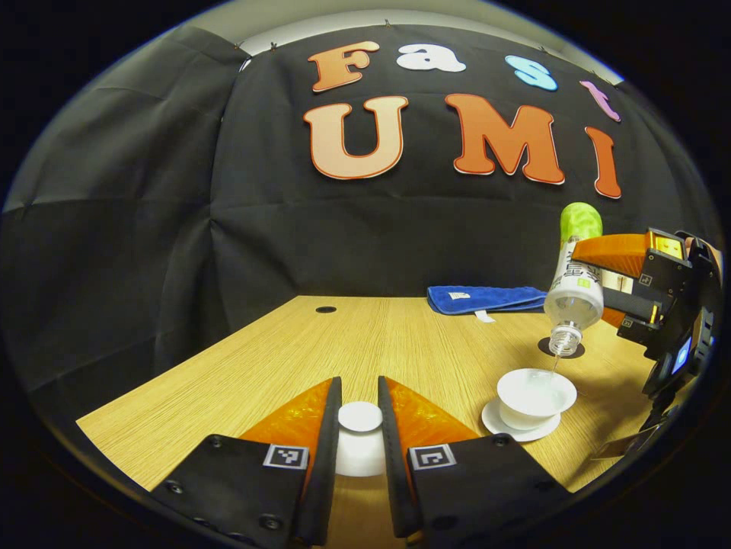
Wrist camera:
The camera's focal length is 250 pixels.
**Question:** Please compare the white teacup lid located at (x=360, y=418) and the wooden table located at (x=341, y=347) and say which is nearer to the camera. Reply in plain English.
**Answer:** Of the two, the white teacup lid located at (x=360, y=418) and the wooden table located at (x=341, y=347), the one nearest the camera is the white teacup lid.

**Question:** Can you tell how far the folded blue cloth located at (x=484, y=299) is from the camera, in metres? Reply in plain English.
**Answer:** The distance from the camera to the folded blue cloth located at (x=484, y=299) is 0.580 m.

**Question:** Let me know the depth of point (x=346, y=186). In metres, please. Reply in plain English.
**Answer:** The camera sees point (x=346, y=186) at a depth of 0.648 m.

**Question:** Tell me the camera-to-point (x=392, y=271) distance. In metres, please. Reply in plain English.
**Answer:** Point (x=392, y=271) is at a depth of 0.704 m.

